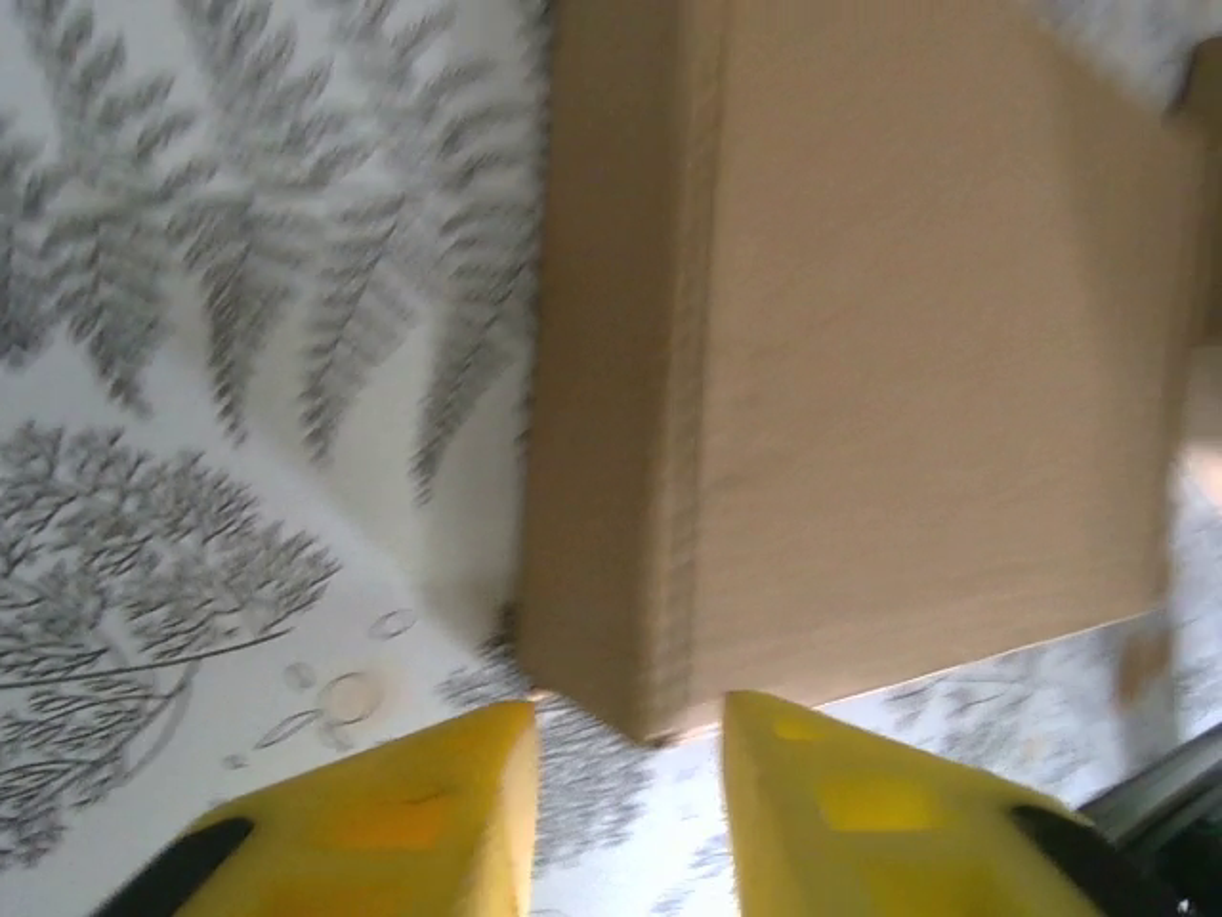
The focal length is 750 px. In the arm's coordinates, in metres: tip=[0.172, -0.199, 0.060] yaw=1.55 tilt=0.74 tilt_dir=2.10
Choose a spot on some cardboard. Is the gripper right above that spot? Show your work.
Cardboard: pixel (875, 285)
Spot straight below the gripper: (455, 632)
Error right in the picture ≈ 0.061 m
Error up in the picture ≈ 0.060 m
Picture right, in the arm's axes = (cos(yaw), sin(yaw)) = (cos(1.55), sin(1.55)) = (0.021, 1.000)
Picture up, in the arm's axes = (-sin(yaw), cos(yaw)) = (-1.000, 0.021)
Move = error right · picture right + error up · picture up = 0.061 · (0.021, 1.000) + 0.060 · (-1.000, 0.021) = (-0.059, 0.062) m
Goal = tip + move = (0.172, -0.199) + (-0.059, 0.062) = (0.113, -0.137) m
Distance to move = √((-0.059)² + 0.062²) = 0.086 m
Lined up (within 0.02 m)? 0.086 ≥ 0.02, so no
